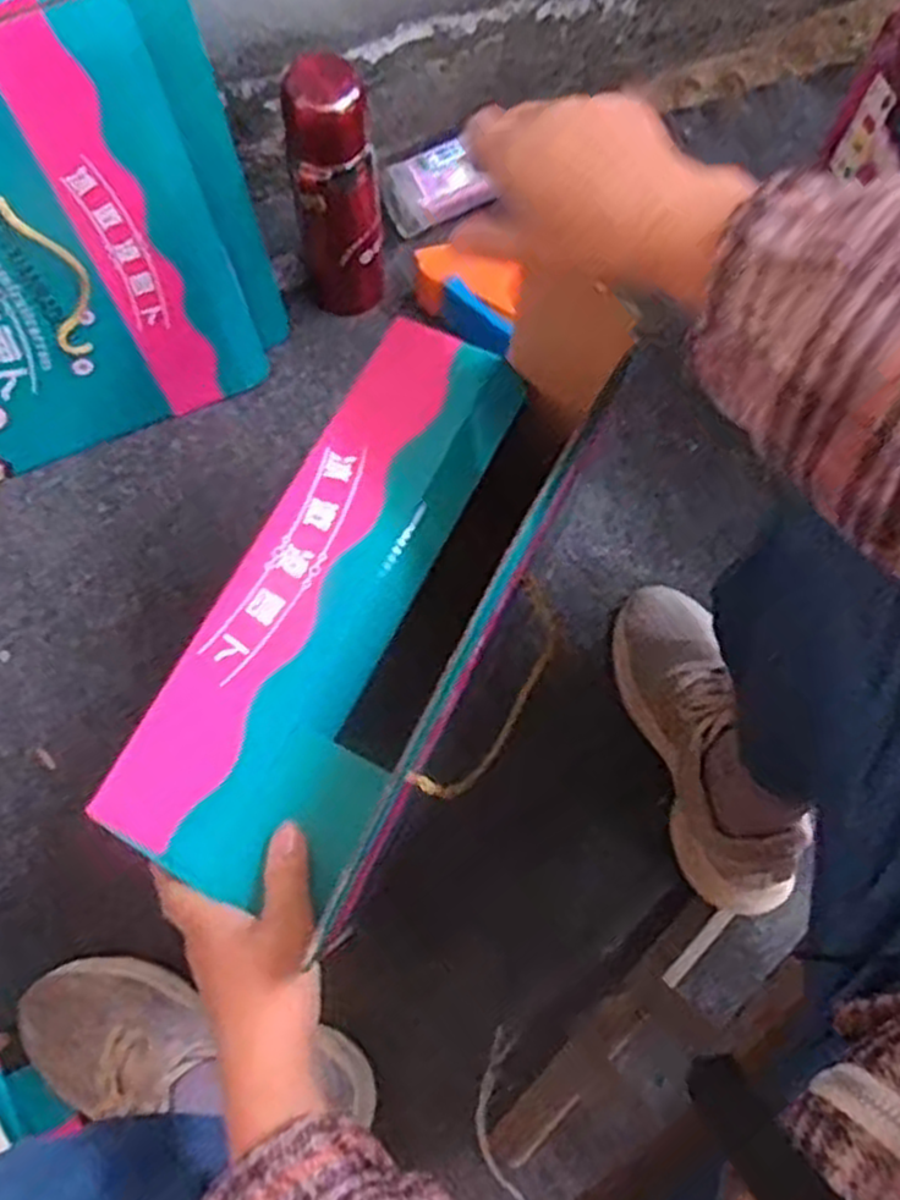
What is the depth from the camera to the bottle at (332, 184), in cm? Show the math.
Edges: (315, 52), (352, 316)
Physical size parallel to the image plane ≈ 22.0 cm
Size in pixels = √((352 − 315)² + (316 − 52)²) = 267 px
Focal length ≈ 890 px
Depth = focal length × physical size / size in pixels = 890 × 22.0 / 267 = 73.3 cm
